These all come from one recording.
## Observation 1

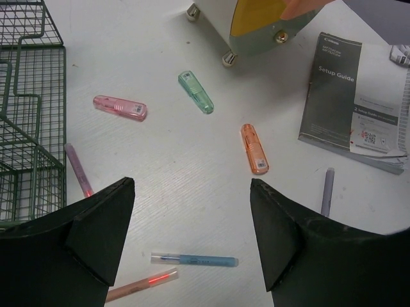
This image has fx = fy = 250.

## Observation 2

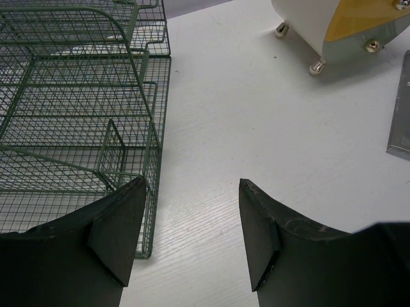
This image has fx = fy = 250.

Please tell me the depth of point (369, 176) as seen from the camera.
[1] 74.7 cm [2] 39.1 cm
2
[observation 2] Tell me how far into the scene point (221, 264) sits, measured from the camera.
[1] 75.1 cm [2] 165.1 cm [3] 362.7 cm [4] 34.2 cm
4
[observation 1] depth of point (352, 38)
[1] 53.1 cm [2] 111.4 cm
1
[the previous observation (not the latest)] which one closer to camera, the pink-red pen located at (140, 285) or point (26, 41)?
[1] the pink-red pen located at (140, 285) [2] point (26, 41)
1
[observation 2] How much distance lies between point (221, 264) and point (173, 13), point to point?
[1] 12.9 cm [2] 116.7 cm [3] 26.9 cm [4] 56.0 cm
4
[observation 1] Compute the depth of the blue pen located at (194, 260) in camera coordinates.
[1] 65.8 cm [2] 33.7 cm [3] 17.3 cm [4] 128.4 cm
2
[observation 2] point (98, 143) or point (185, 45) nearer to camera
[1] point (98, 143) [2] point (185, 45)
1
